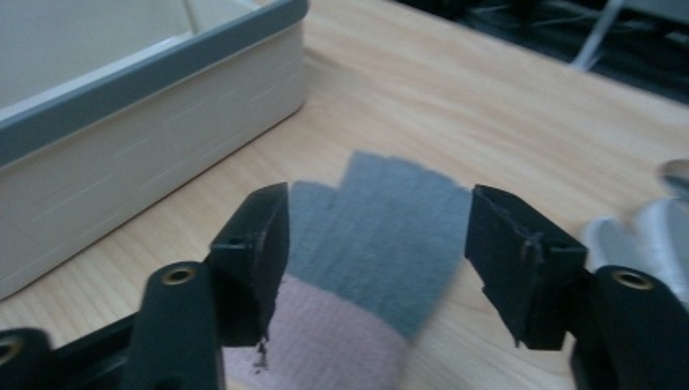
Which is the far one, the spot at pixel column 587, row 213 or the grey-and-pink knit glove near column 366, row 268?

My answer is the spot at pixel column 587, row 213.

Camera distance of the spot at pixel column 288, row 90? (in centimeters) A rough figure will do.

Roughly 25 centimeters.

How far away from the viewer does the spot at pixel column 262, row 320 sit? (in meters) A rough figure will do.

0.07 meters from the camera.

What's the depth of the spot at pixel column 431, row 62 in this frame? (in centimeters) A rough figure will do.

Approximately 32 centimeters.

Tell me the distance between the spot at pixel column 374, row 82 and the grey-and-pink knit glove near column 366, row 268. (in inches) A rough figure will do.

About 7 inches, straight-line.

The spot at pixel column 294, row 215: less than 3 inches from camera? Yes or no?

no

